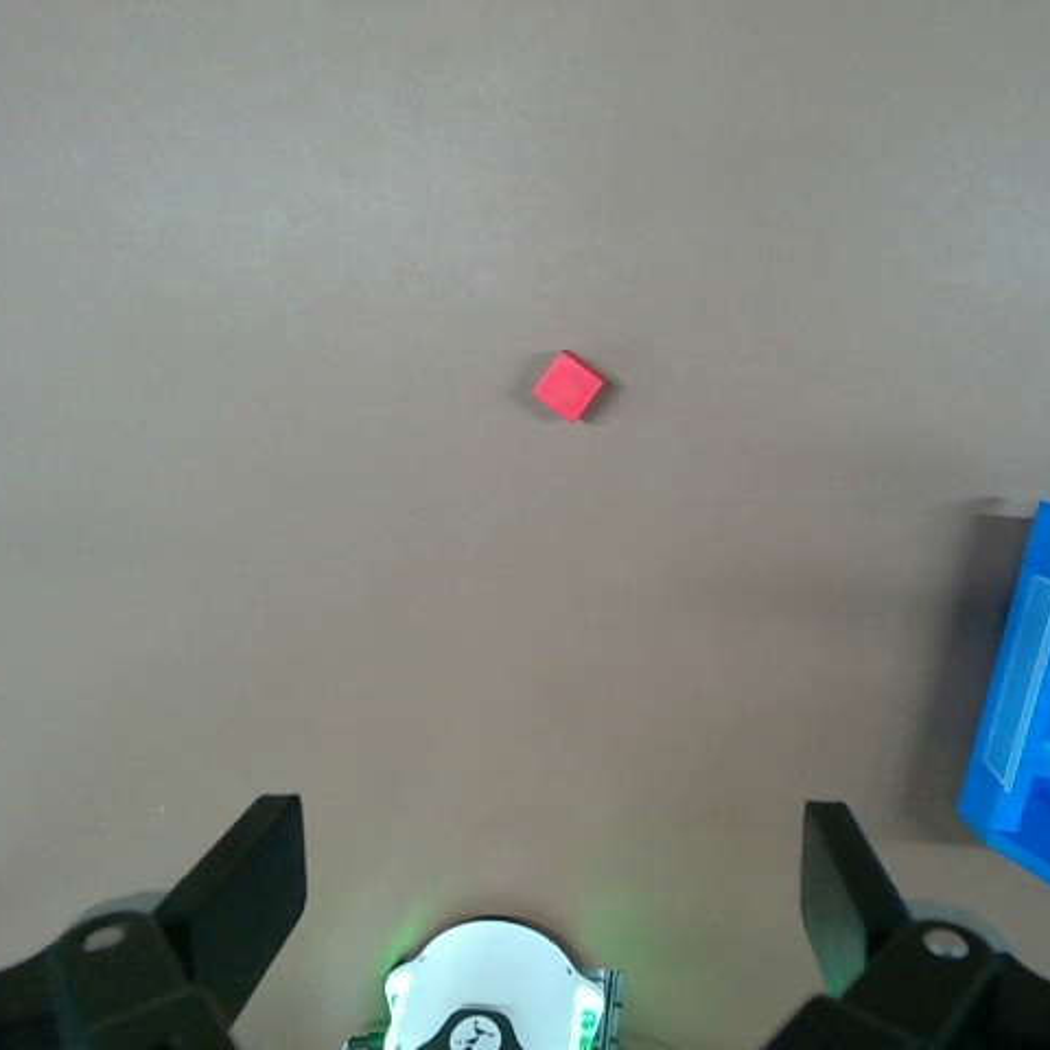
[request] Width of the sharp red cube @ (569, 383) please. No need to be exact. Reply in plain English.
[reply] 0.03 m or so.
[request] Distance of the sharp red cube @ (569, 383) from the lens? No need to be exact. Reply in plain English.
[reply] Looks like 0.56 m.
